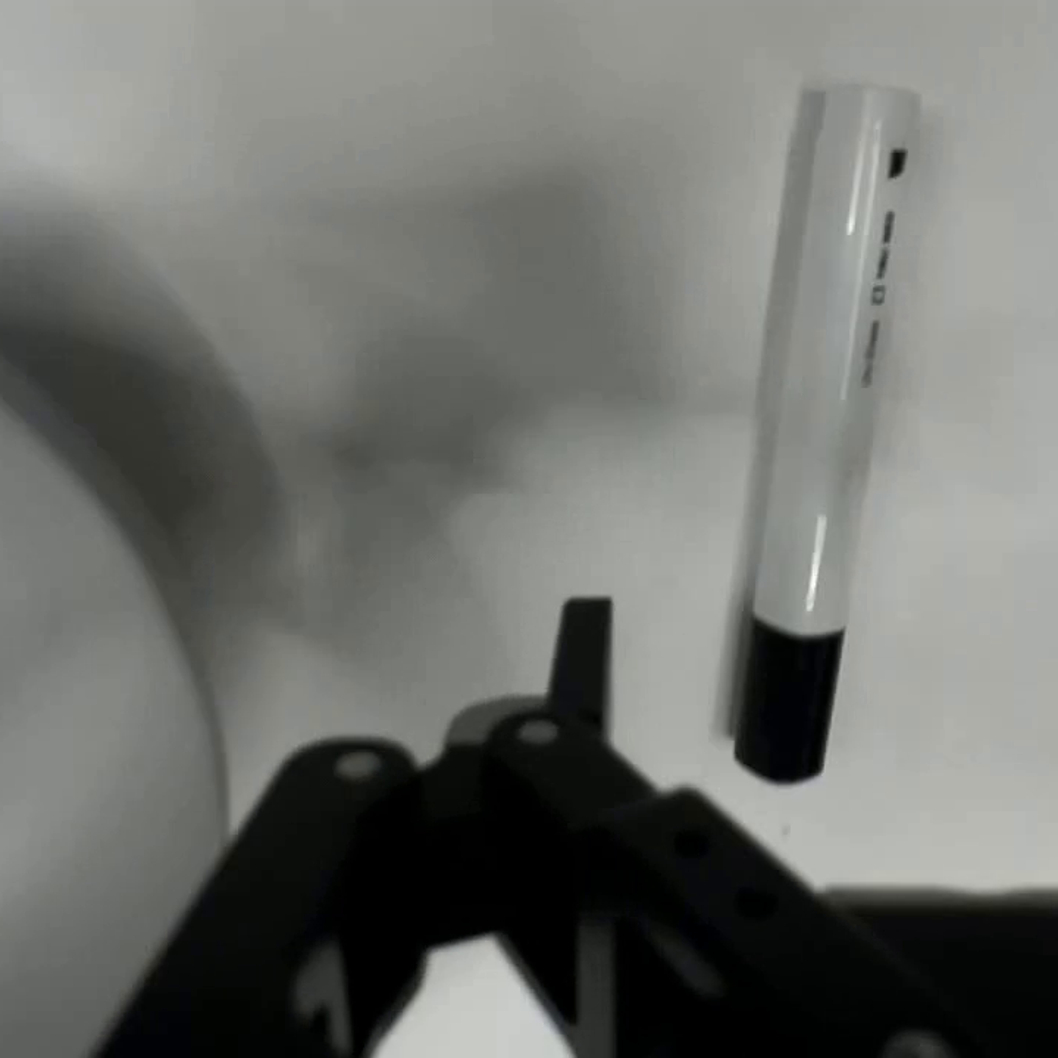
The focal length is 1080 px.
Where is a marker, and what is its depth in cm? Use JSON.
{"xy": [830, 328], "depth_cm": 21.9}
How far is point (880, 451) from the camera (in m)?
0.230
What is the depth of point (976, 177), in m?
0.215
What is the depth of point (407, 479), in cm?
21.3
